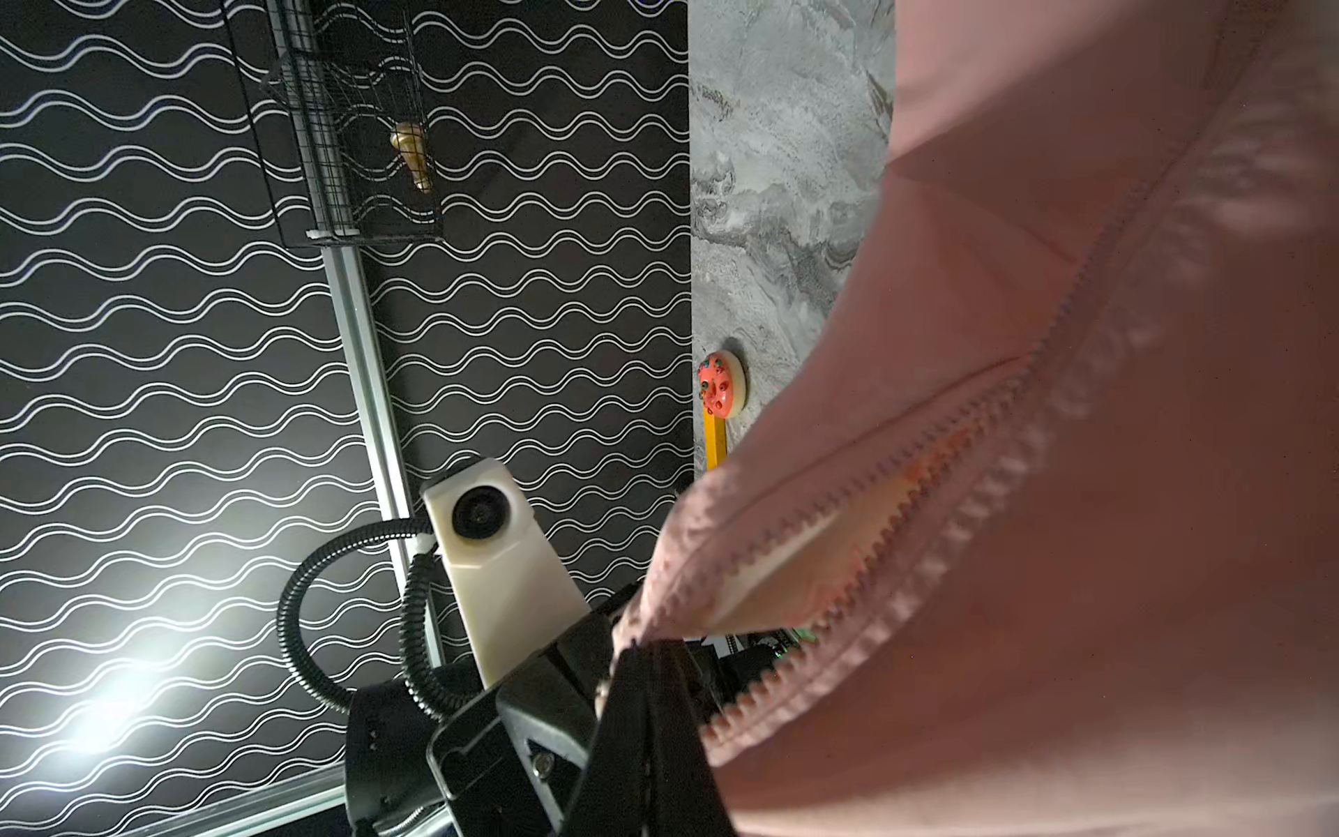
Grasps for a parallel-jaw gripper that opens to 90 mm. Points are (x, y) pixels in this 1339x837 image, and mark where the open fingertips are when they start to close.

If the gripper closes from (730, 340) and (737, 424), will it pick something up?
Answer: Yes

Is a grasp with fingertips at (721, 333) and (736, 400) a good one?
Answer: No

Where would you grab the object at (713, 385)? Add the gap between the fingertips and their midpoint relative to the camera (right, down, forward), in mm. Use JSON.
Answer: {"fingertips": [[725, 344], [737, 423]], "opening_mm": 80, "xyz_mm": [91, -24, 502]}

